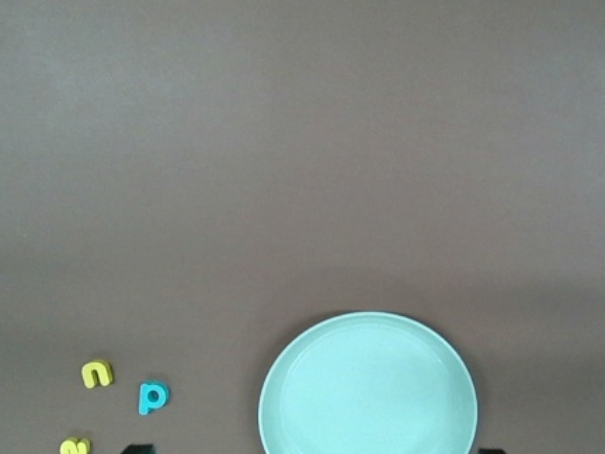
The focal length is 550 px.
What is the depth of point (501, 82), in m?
0.465
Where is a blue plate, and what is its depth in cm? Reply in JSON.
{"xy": [368, 418], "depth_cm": 51.3}
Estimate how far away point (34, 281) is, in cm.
48.8
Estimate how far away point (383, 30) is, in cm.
45.6
